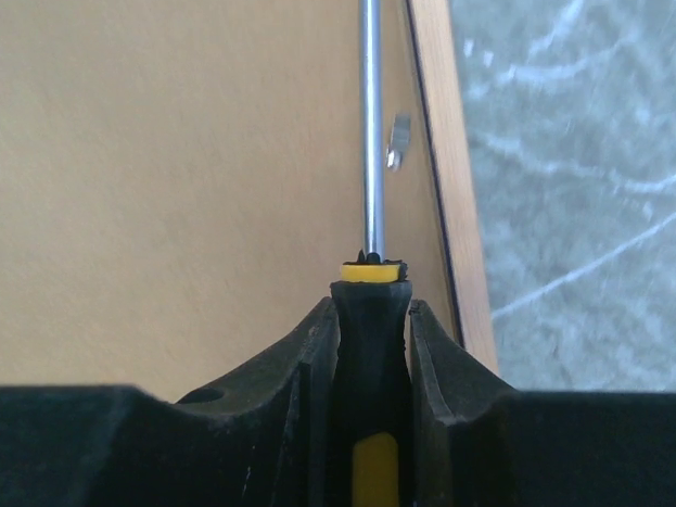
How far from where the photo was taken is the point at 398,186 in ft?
0.654

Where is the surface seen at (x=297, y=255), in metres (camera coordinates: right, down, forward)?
(-0.016, 0.001, 0.199)

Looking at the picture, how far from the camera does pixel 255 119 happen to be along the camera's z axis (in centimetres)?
18.6

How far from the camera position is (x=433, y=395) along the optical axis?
7.4cm

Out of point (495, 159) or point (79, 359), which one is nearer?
point (79, 359)

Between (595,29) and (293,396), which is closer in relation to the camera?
(293,396)

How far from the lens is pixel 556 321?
23.8 cm

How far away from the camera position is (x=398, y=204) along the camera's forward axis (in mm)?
201

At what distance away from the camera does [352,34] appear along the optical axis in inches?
7.30

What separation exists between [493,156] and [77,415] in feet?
0.686

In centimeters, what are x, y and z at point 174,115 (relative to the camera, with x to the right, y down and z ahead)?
(-6.0, -5.1, 18.1)

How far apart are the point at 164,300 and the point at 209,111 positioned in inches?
2.96

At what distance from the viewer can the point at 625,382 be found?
0.833 ft

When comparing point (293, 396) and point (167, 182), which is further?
point (167, 182)

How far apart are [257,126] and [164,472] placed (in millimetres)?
161

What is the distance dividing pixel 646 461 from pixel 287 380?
61mm

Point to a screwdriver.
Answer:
(369, 155)

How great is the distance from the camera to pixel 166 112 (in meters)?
0.181
